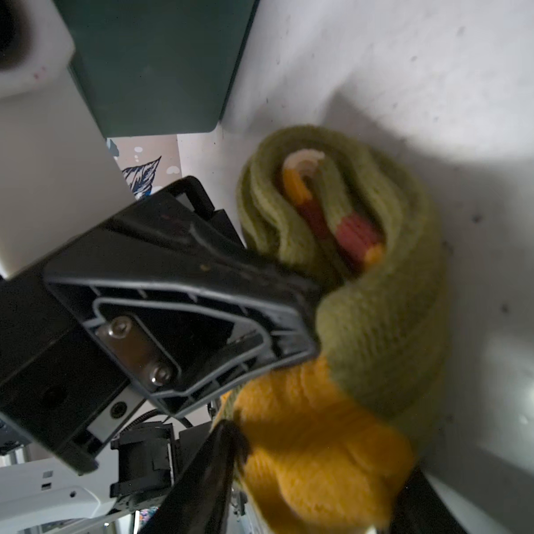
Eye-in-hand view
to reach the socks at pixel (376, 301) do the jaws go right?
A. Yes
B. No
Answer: A
